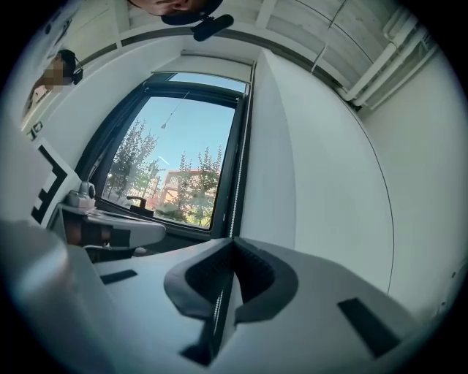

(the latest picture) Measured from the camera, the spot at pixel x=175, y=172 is 18 in away.
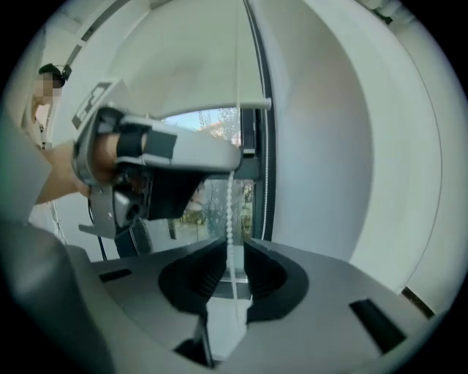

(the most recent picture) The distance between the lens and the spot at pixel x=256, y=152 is 12 in.
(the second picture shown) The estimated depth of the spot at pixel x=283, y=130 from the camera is 9 in.
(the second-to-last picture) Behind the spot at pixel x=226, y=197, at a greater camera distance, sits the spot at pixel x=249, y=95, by 6 in.
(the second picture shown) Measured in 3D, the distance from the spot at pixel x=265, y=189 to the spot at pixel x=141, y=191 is 10 in.
